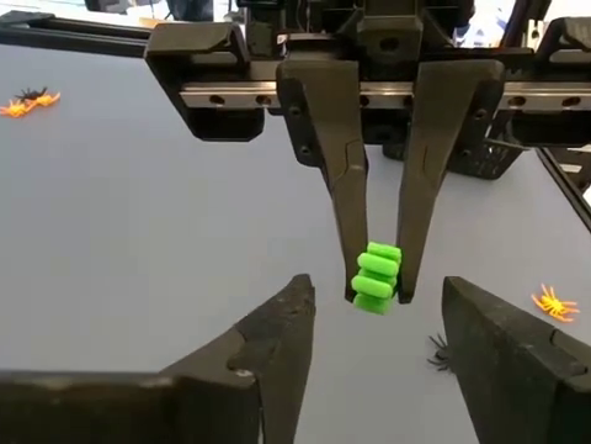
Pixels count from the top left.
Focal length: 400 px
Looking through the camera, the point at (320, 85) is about 136 millimetres away.
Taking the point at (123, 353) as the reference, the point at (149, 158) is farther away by 154 millimetres.
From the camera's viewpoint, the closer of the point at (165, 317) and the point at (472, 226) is the point at (165, 317).
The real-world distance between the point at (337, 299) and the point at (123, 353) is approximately 145 millimetres.
